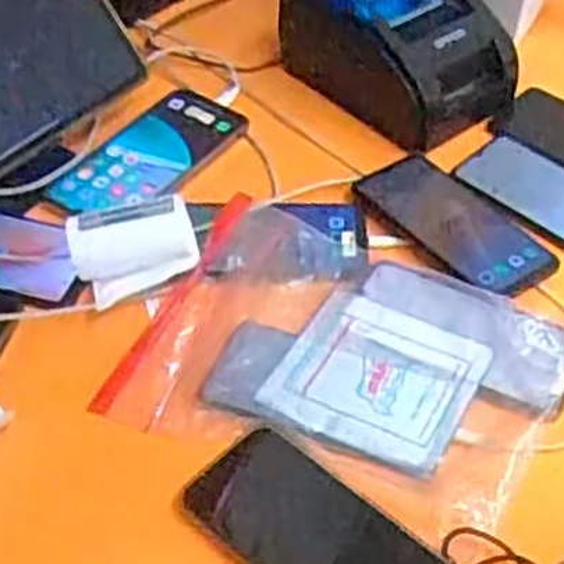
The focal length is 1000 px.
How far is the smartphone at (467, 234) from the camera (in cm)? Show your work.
Opposite edges: (380, 170), (532, 287)
Actual span across the line of sight ≈ 14.8 cm
Span in pixels = sqrt((532 - 380)^2 + (287 - 170)^2) = 192 px
Distance from the camera = focal length * actual span / span in pixels = 1000 * 14.8 / 192 = 77.1 cm
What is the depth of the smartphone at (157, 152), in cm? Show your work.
Opposite edges: (64, 214), (210, 99)
Actual span across the line of sight ≈ 15.1 cm
Span in pixels = sqrt((210 - 64)^2 + (214 - 99)^2) = 186 px
Distance from the camera = focal length * actual span / span in pixels = 1000 * 15.1 / 186 = 81.2 cm
